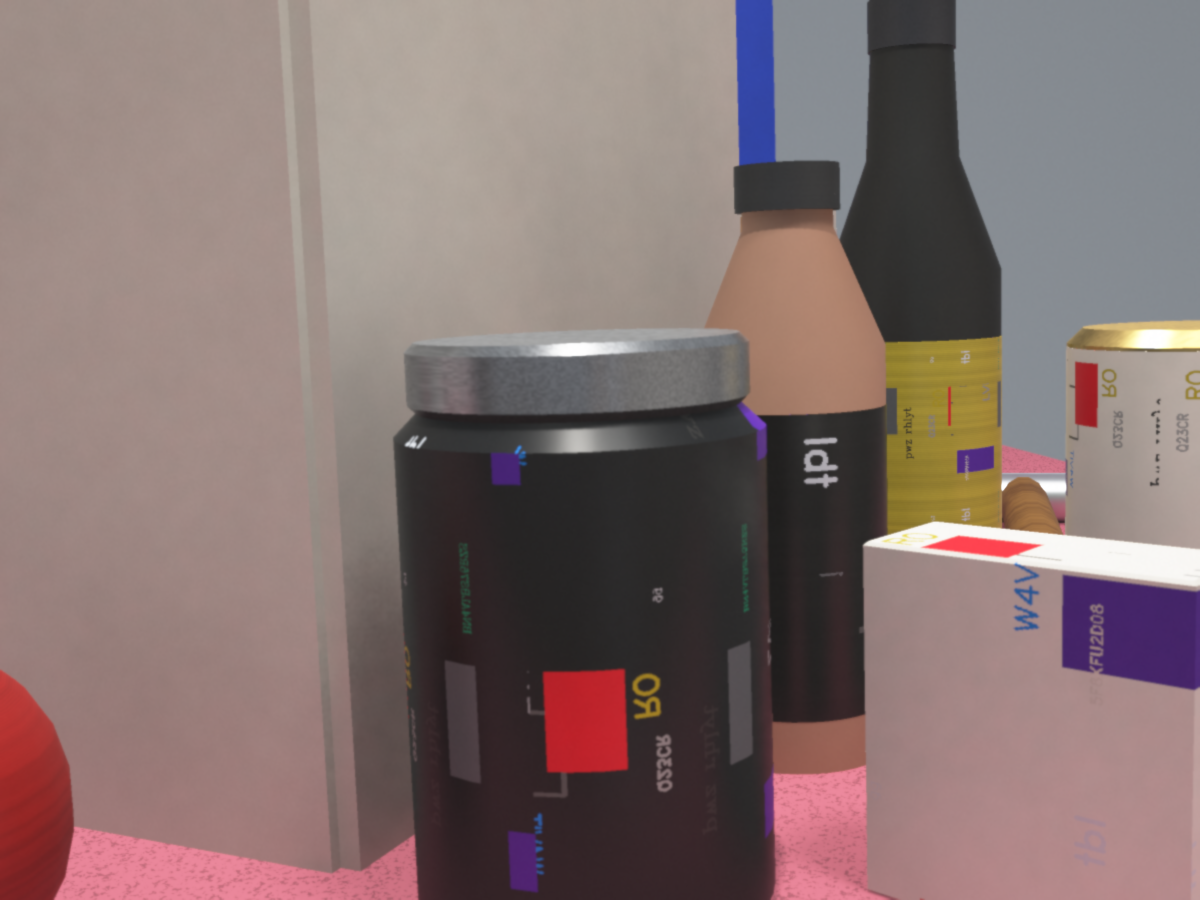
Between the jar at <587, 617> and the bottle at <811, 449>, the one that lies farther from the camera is the bottle.
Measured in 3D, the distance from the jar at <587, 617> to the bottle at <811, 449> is 0.13 meters.
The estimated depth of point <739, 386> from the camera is 0.28 meters.
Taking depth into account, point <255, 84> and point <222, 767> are 0.17 meters apart.
